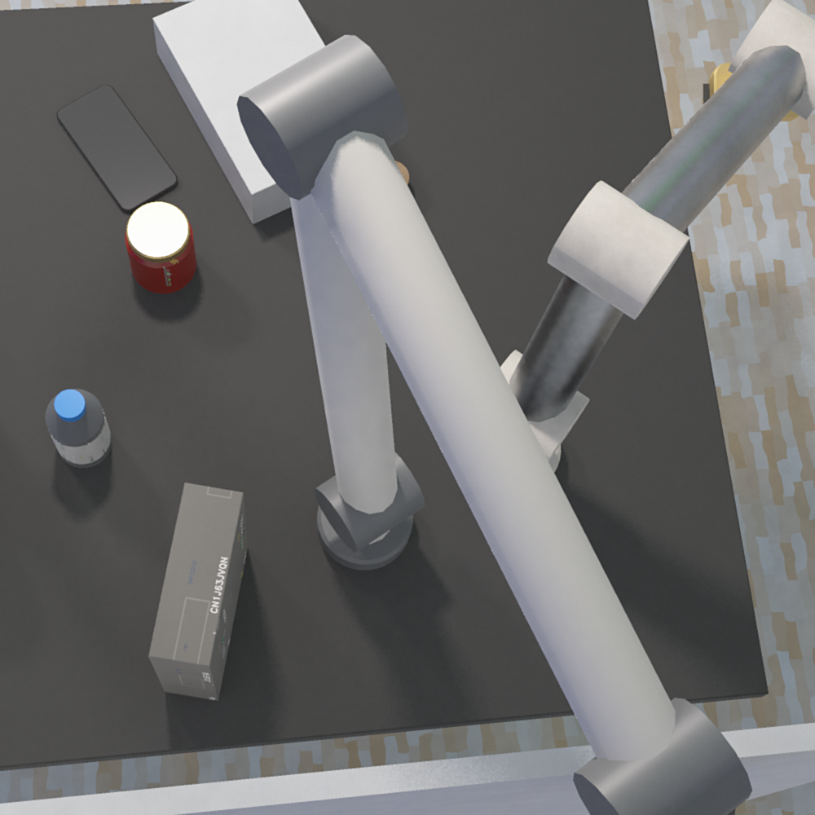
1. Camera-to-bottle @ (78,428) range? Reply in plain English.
Estimated at 1.60 metres.
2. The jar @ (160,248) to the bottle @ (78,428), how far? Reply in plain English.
0.22 metres
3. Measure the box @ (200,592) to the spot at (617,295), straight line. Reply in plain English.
The distance is about 0.46 metres.
